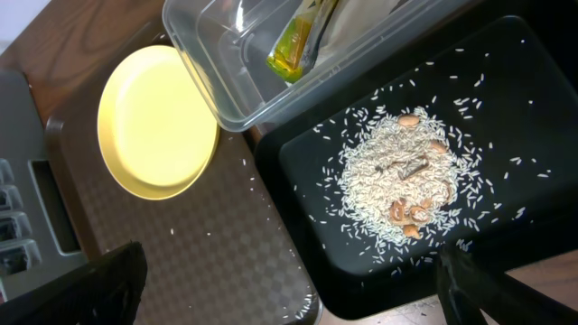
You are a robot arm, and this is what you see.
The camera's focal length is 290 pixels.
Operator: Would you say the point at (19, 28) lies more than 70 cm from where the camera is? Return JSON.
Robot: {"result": false}
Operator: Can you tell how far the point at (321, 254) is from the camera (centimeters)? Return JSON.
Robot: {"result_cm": 30.0}
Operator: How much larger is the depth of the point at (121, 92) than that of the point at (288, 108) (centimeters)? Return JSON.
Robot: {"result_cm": 13.0}
